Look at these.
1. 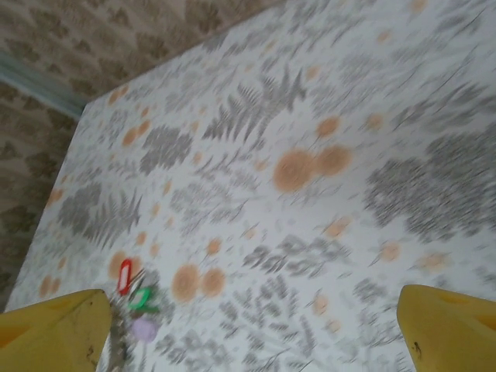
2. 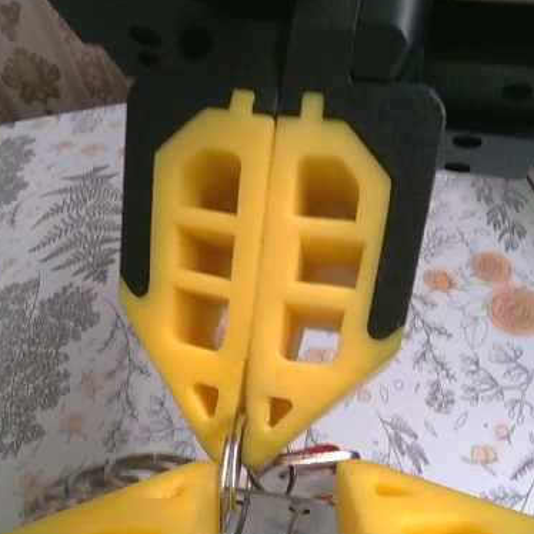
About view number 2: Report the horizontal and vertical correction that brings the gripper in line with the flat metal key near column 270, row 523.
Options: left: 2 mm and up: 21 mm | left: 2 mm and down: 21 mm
left: 2 mm and down: 21 mm

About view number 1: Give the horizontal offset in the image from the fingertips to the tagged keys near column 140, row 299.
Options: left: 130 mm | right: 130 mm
left: 130 mm

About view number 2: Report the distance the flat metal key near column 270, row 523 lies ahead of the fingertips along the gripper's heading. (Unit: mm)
10 mm

